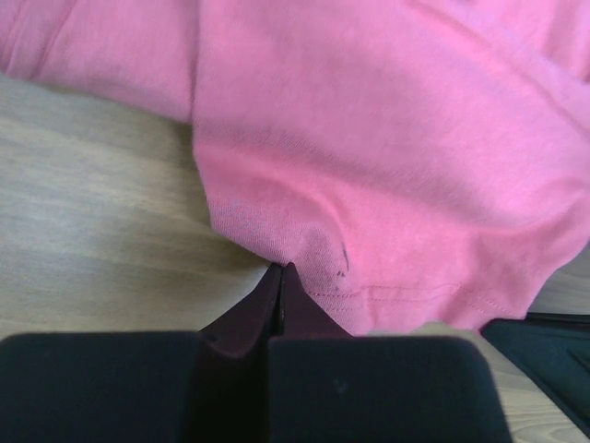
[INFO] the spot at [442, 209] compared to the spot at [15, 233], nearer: The spot at [15, 233].
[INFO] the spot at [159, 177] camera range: 13.5 centimeters.
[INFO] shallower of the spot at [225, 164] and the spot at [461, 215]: The spot at [225, 164].
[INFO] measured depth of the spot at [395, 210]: 16.5 centimeters.
